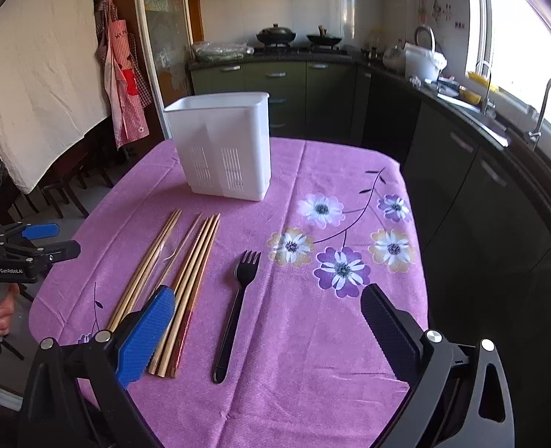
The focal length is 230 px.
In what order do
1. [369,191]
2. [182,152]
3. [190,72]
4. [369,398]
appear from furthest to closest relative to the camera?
[190,72] → [369,191] → [182,152] → [369,398]

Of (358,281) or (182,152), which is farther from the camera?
(182,152)

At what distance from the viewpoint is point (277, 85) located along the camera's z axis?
1.511 meters

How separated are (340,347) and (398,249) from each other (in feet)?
0.522

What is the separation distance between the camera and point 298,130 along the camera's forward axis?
1.818 metres

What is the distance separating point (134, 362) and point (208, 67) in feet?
6.022

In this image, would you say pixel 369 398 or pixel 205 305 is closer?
pixel 369 398

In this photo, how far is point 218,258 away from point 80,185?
241.5 cm

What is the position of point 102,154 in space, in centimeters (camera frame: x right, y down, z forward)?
(-157.3, -64.3, 158.8)

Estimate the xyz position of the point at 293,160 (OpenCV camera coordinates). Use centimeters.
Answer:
(3.6, -12.5, 43.8)

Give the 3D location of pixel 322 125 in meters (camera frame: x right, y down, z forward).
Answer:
(0.402, -0.820, 1.775)

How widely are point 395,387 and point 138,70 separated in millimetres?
1505

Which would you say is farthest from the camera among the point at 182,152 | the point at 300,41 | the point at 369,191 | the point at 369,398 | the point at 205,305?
the point at 300,41

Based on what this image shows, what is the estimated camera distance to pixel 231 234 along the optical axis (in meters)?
0.315

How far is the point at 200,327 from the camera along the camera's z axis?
0.739 feet

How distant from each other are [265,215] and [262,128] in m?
0.125

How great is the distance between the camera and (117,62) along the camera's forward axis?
764mm

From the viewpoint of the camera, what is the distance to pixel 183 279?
26.3 cm

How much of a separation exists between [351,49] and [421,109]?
4.380 feet

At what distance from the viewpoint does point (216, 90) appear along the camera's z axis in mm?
1514

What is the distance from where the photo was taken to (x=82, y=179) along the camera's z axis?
5.385 ft

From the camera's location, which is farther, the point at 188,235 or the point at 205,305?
the point at 188,235

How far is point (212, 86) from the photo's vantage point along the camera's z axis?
4.870ft
